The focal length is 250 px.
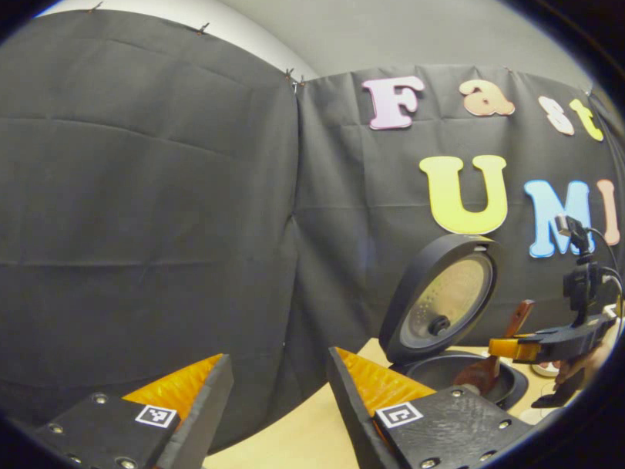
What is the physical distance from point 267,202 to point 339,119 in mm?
569

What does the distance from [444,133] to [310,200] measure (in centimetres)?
66.9

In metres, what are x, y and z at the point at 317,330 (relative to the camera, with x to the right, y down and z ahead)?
(0.033, 0.466, 0.983)

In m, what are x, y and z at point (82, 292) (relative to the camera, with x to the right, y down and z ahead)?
(-0.522, 0.160, 0.367)

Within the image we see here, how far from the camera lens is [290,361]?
40.09 inches

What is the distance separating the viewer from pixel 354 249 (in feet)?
3.105

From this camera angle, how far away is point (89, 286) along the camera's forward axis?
0.385 m

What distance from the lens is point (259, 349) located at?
84.3cm

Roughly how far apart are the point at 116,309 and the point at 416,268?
0.654m

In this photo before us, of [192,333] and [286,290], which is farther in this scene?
[286,290]

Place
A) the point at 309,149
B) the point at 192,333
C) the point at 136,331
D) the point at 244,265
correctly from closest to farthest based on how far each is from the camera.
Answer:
the point at 136,331 < the point at 192,333 < the point at 244,265 < the point at 309,149

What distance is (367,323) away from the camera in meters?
0.907

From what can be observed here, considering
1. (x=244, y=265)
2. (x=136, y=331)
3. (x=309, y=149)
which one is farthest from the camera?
(x=309, y=149)

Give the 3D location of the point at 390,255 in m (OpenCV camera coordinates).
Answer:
(0.293, 0.089, 0.885)

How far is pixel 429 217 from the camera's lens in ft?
2.730

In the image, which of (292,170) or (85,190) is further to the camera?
(292,170)

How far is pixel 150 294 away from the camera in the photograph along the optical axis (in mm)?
525

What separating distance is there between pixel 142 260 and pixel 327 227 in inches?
27.42

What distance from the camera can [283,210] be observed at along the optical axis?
1018mm

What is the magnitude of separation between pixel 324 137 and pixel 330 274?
69.2cm

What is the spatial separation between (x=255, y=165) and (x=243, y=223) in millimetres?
267

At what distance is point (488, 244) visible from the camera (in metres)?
0.321

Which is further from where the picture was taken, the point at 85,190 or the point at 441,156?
the point at 441,156
